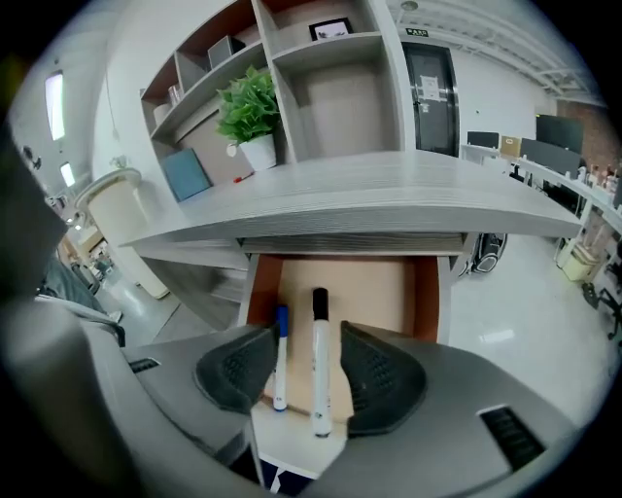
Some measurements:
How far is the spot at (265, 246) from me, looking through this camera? 0.135 m.
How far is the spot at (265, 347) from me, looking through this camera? 0.080 m.
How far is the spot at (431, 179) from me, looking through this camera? 0.068 m.
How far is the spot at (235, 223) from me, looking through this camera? 0.070 m.
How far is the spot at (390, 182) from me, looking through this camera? 0.071 m.
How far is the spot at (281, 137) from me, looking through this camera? 0.415 m.
